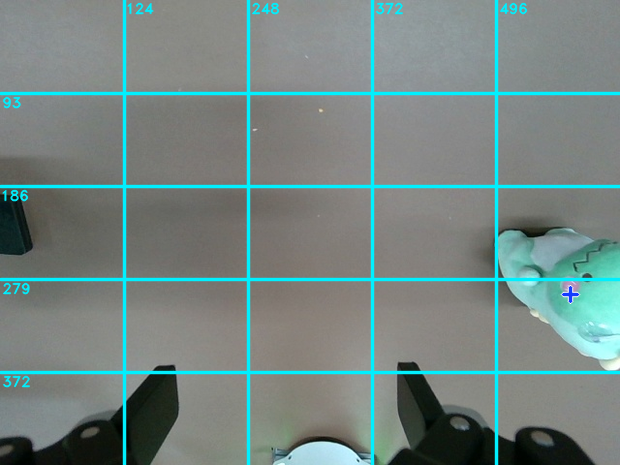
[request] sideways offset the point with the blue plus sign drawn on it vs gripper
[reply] Right 27.1 cm.
